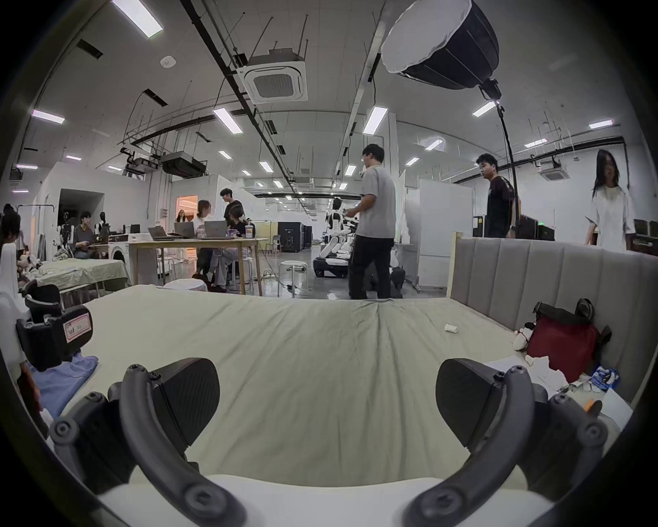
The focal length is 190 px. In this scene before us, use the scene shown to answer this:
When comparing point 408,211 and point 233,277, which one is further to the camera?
point 408,211

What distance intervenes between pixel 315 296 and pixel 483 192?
289.61 inches

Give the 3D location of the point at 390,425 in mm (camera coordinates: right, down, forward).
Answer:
(105, 277, 249)

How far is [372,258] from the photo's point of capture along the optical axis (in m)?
1.82

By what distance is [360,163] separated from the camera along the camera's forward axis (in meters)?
6.91

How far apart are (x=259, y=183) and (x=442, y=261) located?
309.21 inches

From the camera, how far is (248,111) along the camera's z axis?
3.16 meters

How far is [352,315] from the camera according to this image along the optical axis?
75.5 centimetres

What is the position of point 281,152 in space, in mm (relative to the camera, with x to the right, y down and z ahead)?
(-2120, -4912, 7570)

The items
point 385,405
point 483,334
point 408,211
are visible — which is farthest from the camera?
point 408,211

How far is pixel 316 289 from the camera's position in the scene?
113.88 inches

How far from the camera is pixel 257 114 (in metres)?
4.04

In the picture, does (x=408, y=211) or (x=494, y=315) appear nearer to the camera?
(x=494, y=315)

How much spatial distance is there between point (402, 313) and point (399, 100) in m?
6.29

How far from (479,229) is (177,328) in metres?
5.03

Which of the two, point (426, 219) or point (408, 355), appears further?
point (426, 219)

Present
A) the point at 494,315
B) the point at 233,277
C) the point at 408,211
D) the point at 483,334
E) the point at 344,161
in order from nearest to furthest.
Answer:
1. the point at 483,334
2. the point at 494,315
3. the point at 233,277
4. the point at 408,211
5. the point at 344,161

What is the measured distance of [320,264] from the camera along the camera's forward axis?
3.62m

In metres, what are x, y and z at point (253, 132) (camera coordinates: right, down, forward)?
(-2.839, -4.899, 5.902)

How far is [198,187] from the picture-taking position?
5.84 metres

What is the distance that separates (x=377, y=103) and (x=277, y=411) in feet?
22.52

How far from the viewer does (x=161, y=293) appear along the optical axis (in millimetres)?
811

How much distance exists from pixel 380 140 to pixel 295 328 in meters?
6.45
